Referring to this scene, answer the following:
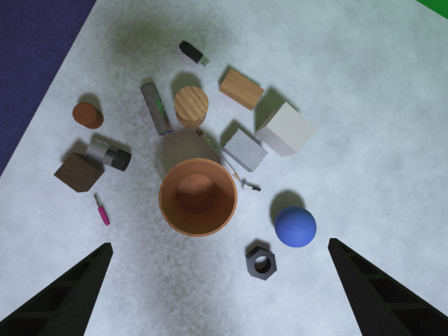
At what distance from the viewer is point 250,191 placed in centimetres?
39.2

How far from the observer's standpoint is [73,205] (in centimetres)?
35.8

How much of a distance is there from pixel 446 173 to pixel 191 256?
434 millimetres

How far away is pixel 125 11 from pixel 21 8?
1233mm

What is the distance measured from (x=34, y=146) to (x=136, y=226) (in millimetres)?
172

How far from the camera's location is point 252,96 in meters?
0.379

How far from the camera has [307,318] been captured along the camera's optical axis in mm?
395

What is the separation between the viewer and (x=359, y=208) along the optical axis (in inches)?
16.33

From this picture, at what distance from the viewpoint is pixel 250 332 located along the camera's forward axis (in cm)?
38.3

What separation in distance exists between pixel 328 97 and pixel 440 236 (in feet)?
0.961

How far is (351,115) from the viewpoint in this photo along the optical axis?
0.420 meters

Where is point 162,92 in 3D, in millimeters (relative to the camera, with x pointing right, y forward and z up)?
(-88, 381, 108)

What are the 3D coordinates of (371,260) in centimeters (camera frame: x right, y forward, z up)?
(23.1, 41.4, -14.5)

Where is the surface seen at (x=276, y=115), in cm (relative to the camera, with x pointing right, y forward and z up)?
(6.8, 34.1, 6.7)

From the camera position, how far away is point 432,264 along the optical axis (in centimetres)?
42.8

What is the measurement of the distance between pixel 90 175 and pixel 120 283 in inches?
6.08

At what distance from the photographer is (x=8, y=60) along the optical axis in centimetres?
118.2

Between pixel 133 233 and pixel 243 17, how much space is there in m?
0.355
